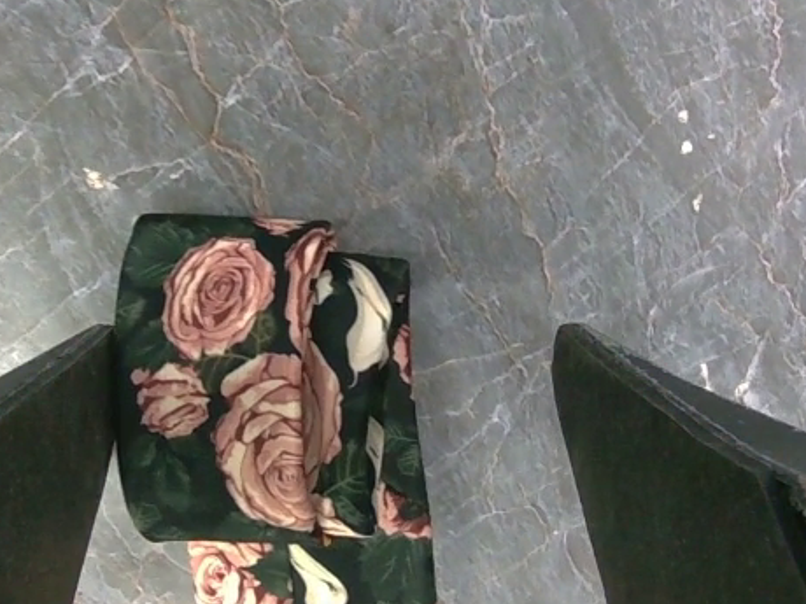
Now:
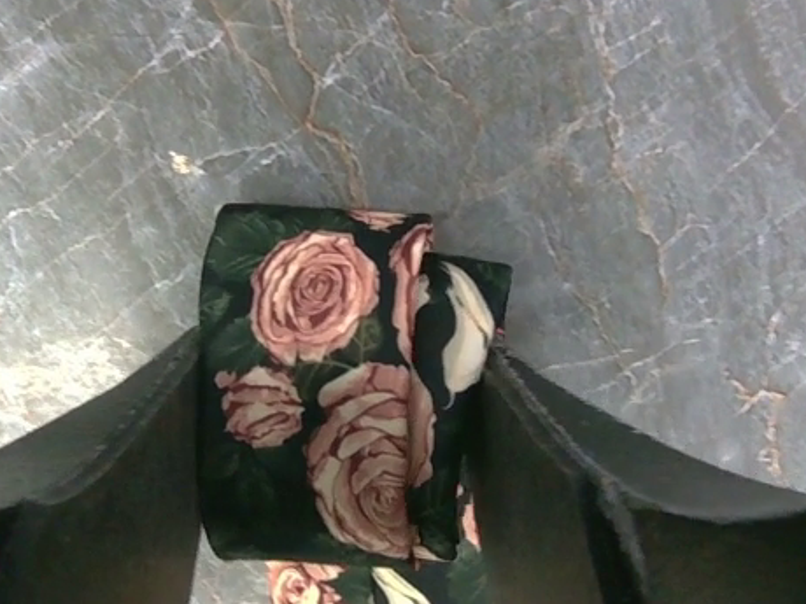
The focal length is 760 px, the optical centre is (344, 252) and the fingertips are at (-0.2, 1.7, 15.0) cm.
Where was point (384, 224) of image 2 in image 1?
[284, 230]
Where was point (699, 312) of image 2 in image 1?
[583, 308]
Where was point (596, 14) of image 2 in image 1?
[475, 37]
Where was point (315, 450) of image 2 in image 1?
[221, 436]
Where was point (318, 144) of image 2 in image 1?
[222, 159]
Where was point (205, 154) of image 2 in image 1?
[118, 170]
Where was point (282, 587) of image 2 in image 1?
[204, 574]
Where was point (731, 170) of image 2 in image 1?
[605, 177]
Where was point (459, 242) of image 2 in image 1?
[357, 245]
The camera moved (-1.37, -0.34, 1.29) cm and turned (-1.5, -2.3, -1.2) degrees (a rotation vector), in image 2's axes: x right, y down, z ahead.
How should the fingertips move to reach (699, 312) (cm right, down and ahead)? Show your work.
Match in image 1: (583, 308)
Lens distortion: small
With the camera's turn undone = (583, 308) rotated by (1.5, 2.3, 1.2) degrees = (615, 294)
Disparity in x = 615 - 699 = -84 px
Pixels from centre = 615 - 344 = 271 px
Depth = (focal length * move right - pixels from centre * move ahead) / disparity = (760 * (-1.37) - 271 * 1.29) / (-84) = (-1041.2 - 349.59) / (-84) = -1390.79 / (-84) = 16.6 cm
Right of the camera = (x - centre x) * depth / focal length = (699 - 344) * 16.6 / 760 = 7.8 cm
Down from the camera = (y - centre y) * depth / focal length = (312 - 252) * 16.6 / 760 = 1.3 cm
Offset = (right, down, depth) - fingertips = (7.8, 1.3, 16.6) - (-0.2, 1.7, 15.0) = (8.0, -0.4, 1.6) cm
Would closing now pinch that exact spot? no
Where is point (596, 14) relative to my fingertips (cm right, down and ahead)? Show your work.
Match in image 1: (475, 37)
Lens distortion: small
With the camera's turn undone = (475, 37) rotated by (1.5, 2.3, 1.2) degrees = (513, 17)
Disparity in x = 513 - 596 = -83 px
Pixels from centre = 513 - 344 = 169 px
Depth = (focal length * move right - pixels from centre * move ahead) / disparity = (760 * (-1.37) - 169 * 1.29) / (-83) = (-1041.2 - 218.01) / (-83) = -1259.21 / (-83) = 15.2 cm
Right of the camera = (x - centre x) * depth / focal length = (596 - 344) * 15.2 / 760 = 5.0 cm
Down from the camera = (y - centre y) * depth / focal length = (14 - 252) * 15.2 / 760 = -4.8 cm
Offset = (right, down, depth) - fingertips = (5.0, -4.8, 15.2) - (-0.2, 1.7, 15.0) = (5.2, -6.5, 0.2) cm
Would closing now pinch that exact spot? no
